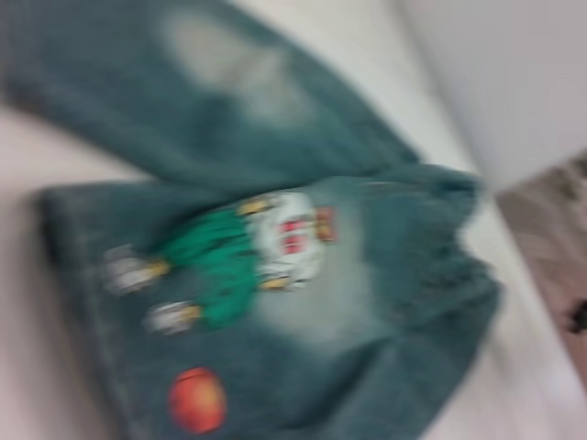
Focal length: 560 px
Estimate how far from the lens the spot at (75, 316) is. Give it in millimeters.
approx. 215 mm
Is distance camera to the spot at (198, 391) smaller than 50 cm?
yes
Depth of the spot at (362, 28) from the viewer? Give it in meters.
approx. 0.763 m
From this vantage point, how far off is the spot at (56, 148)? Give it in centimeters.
approx. 24.9 cm
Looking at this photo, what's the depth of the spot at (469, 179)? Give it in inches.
approx. 22.7 in
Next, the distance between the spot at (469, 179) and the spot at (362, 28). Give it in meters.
approx. 0.299 m
